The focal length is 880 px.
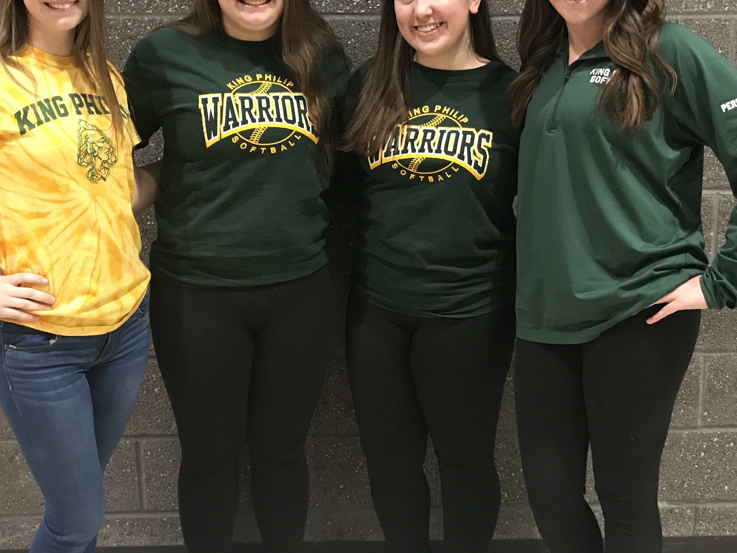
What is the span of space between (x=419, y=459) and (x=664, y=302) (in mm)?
700

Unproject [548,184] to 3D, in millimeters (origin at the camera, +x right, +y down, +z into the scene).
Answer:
(352, -179, 1697)

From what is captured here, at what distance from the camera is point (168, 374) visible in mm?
1952

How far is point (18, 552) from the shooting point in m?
2.39

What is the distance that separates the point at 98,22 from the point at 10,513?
4.50ft

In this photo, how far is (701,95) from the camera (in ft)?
5.27

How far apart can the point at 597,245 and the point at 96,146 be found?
0.99 m

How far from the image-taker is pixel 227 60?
185 centimetres

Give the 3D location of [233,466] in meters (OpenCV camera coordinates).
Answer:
(-0.31, 0.44, 2.05)

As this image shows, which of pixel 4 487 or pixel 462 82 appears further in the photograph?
pixel 4 487

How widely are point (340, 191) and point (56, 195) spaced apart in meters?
0.64

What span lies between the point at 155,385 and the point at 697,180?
4.67 ft

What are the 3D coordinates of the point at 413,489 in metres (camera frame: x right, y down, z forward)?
(0.11, 0.50, 2.07)

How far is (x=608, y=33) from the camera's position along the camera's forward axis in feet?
5.39

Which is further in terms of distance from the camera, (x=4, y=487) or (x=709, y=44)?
(x=4, y=487)

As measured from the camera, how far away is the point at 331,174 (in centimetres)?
196

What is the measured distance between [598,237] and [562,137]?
0.20 metres

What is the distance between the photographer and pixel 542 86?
174 cm

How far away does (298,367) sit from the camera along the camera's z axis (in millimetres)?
1957

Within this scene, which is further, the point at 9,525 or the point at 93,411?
the point at 9,525

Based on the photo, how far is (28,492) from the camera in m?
2.37
